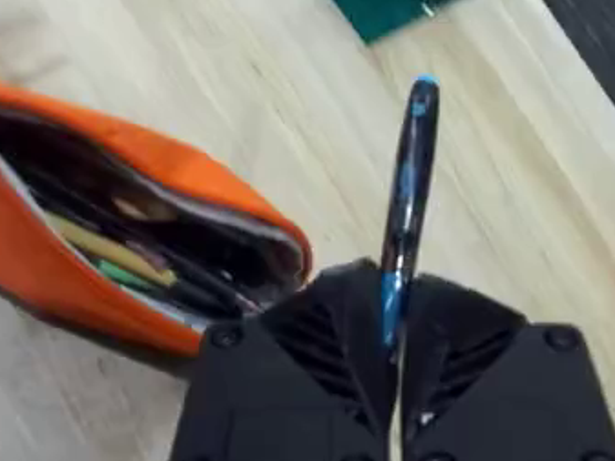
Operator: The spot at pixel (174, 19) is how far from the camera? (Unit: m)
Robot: 0.444 metres.
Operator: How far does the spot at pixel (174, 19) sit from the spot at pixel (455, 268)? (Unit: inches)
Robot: 9.6 inches.
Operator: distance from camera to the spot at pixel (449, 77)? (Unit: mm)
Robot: 490 millimetres.
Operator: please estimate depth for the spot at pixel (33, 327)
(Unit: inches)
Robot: 14.3 inches.
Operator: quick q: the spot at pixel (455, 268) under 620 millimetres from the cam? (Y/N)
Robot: Y.
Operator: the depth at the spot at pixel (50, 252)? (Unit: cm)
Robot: 29.9 centimetres.
